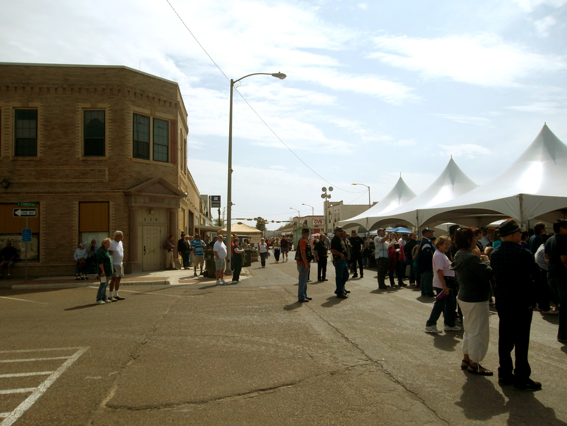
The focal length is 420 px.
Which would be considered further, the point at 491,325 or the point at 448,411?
the point at 491,325

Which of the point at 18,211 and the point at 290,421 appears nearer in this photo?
the point at 290,421

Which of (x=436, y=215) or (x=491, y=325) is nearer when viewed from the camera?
(x=491, y=325)

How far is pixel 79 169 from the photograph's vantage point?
57.9 feet

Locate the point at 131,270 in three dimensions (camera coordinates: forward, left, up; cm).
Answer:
(1769, 645, -242)

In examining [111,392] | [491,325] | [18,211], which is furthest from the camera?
[18,211]

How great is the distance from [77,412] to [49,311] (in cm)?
652

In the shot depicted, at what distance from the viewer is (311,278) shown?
16000 mm

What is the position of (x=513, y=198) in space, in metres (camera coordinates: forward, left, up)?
(13.25, -7.33, 0.47)

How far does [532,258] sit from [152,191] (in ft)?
53.8

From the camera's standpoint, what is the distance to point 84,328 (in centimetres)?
749

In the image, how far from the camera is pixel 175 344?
20.7 feet

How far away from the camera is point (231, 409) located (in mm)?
3953

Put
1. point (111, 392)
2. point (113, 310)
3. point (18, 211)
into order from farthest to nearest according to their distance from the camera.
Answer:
point (18, 211), point (113, 310), point (111, 392)

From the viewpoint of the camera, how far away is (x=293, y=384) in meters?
4.57

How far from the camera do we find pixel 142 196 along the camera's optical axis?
1806 cm

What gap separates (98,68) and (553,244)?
18114mm

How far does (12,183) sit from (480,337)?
18.6 m

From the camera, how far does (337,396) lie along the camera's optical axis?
4219mm

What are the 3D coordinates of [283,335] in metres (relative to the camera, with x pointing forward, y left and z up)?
(6.74, 0.00, -1.99)

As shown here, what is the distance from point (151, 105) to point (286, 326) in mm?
15024

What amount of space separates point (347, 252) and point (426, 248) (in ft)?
23.0

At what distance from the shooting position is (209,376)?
488cm
